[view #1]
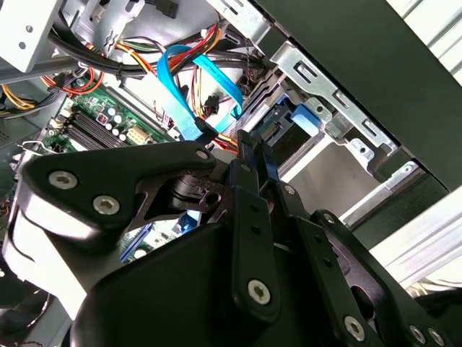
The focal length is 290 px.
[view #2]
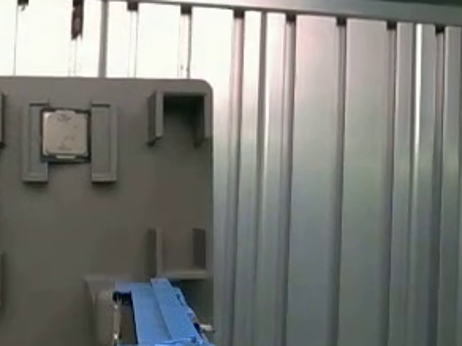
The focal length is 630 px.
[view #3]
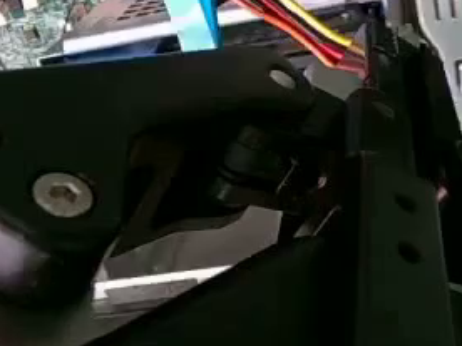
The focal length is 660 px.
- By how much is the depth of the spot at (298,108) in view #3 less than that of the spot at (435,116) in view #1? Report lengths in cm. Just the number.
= 2.6
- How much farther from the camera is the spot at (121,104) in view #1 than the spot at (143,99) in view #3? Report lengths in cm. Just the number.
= 21.3
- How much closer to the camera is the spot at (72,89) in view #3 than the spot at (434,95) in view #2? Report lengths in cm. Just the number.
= 42.4
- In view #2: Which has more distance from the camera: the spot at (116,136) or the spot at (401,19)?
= spot at (401,19)
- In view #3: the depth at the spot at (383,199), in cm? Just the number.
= 9.0
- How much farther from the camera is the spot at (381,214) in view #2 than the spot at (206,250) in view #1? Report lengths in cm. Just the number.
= 42.0
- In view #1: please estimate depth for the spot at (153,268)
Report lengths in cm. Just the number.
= 6.6
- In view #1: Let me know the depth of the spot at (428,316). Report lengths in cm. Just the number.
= 8.8
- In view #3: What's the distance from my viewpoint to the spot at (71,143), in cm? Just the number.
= 8.3
